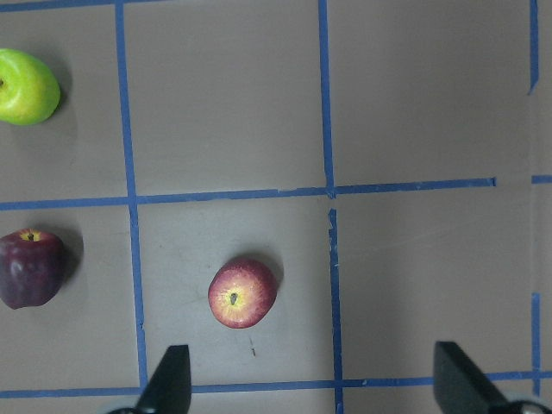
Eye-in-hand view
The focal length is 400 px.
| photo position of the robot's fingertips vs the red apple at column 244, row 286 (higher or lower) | lower |
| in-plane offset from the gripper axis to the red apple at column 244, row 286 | left: 50 mm / down: 56 mm |
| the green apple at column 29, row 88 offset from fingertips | left: 284 mm / up: 156 mm / forward: 289 mm |
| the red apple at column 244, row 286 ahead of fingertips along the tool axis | 261 mm |
